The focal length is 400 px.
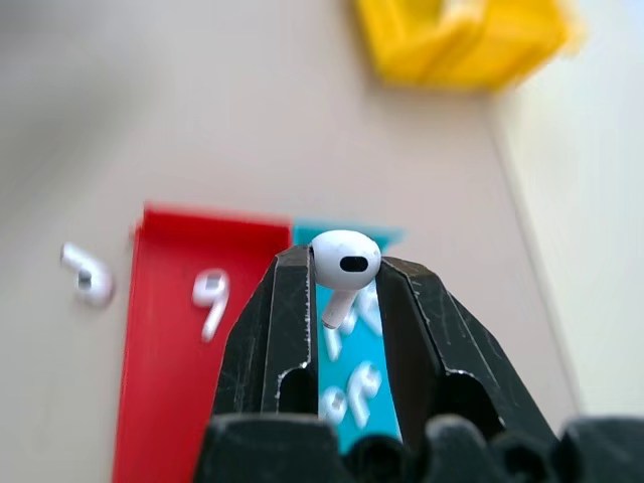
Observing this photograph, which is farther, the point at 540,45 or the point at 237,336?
the point at 540,45

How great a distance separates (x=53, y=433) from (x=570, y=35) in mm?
433

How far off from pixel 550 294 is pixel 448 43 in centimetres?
21.1

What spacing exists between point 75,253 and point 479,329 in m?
0.185

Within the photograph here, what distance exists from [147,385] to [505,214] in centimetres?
28.6

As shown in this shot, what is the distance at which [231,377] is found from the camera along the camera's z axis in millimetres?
60

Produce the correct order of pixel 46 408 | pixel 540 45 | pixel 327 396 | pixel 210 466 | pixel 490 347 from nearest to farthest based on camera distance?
pixel 210 466 < pixel 490 347 < pixel 46 408 < pixel 327 396 < pixel 540 45

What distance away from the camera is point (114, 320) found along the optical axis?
186mm

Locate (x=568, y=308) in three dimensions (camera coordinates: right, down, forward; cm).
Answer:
(20.4, 5.6, 32.1)

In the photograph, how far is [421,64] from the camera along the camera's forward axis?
309mm

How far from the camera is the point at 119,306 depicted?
189 mm

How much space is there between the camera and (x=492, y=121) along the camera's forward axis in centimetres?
35.2

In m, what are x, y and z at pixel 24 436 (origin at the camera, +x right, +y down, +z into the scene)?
(-0.119, 0.080, 0.161)

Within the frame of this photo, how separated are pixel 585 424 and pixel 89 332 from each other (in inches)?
7.55

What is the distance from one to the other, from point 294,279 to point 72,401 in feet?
0.492

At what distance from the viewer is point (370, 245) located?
0.097m

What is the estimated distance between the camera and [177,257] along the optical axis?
0.669 ft

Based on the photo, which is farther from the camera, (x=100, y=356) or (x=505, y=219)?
(x=505, y=219)

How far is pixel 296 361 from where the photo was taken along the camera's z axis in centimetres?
6.1

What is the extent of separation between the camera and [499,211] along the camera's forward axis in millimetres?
322

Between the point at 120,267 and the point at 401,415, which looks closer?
the point at 401,415

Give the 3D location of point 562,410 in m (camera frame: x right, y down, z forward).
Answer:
(0.179, 0.124, 0.286)

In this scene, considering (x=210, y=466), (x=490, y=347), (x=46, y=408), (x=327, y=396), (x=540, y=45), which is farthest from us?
(x=540, y=45)
